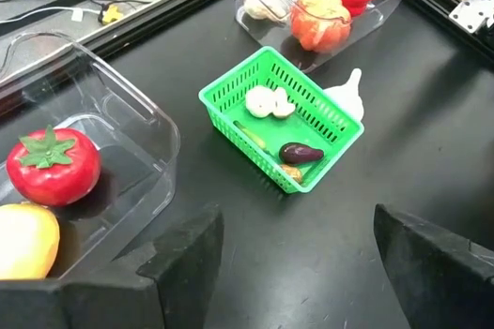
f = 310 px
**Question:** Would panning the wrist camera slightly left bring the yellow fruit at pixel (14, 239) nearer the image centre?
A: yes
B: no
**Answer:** A

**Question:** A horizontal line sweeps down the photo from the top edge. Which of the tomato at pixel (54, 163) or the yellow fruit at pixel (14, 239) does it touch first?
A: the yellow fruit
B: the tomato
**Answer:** B

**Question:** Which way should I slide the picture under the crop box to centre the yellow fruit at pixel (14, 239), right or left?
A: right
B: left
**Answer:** A

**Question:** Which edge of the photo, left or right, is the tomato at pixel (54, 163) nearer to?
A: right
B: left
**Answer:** B

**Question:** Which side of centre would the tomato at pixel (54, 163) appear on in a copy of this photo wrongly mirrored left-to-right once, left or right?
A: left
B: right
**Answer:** B

